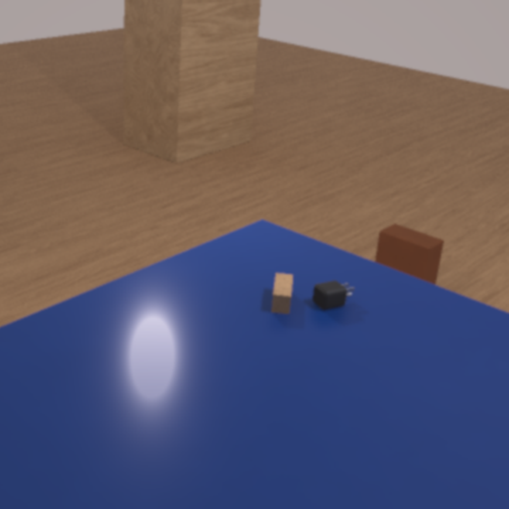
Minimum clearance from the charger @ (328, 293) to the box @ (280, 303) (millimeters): 29 millimeters
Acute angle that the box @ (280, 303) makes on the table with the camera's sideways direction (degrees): 85°
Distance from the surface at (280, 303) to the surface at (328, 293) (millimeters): 66 millimeters
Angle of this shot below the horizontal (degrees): 25°
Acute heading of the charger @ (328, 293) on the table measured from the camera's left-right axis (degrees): 30°
